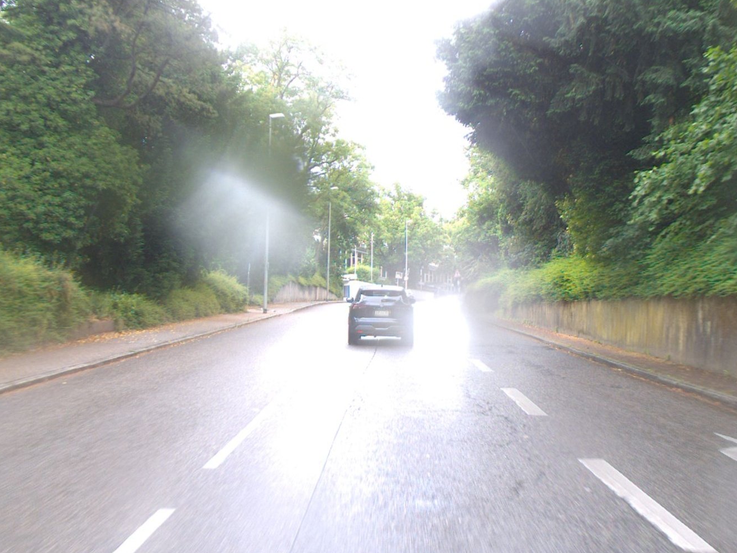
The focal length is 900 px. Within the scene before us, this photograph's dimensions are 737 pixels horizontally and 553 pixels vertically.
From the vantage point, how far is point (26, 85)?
2487 centimetres

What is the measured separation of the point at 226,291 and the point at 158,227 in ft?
45.2

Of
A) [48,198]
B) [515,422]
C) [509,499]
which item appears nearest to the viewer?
[509,499]

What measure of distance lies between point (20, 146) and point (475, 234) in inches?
1792

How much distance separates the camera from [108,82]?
27.0m

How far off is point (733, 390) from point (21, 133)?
19387 millimetres

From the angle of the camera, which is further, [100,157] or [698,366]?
[100,157]

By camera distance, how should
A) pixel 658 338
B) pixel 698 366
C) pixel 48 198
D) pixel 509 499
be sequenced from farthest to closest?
pixel 48 198
pixel 658 338
pixel 698 366
pixel 509 499

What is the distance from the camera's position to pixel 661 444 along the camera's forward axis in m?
8.99

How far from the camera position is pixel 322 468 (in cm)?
766

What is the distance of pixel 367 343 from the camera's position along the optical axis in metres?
24.3

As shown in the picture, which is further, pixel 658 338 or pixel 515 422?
pixel 658 338

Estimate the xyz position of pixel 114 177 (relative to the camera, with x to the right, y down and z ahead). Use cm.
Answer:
(-687, -254, 2484)

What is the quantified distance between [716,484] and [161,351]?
1649 cm

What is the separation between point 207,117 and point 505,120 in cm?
1290

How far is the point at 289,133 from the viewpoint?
6201 centimetres

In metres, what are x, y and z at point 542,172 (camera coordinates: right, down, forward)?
(5.01, -2.86, 25.81)

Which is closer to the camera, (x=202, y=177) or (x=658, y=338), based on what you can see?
(x=658, y=338)

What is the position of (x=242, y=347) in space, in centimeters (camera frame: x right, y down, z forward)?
(-316, 171, 2288)

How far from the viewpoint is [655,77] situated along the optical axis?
19438 mm

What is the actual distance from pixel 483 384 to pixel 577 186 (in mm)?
10744

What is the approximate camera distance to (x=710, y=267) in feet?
56.1

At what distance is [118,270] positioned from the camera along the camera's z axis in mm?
31978
